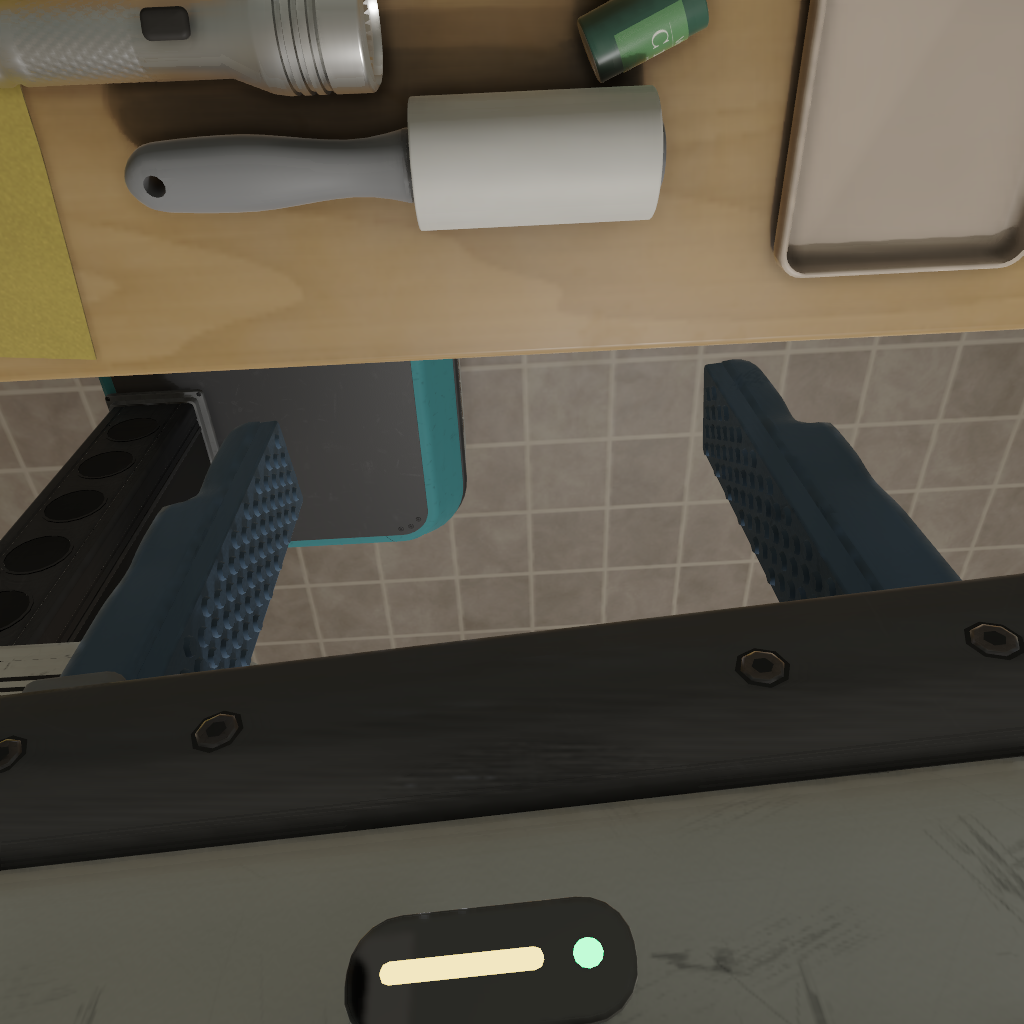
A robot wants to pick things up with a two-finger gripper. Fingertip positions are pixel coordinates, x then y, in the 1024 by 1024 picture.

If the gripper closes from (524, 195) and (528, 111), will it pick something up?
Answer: No

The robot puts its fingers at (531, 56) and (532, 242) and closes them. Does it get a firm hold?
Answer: Yes

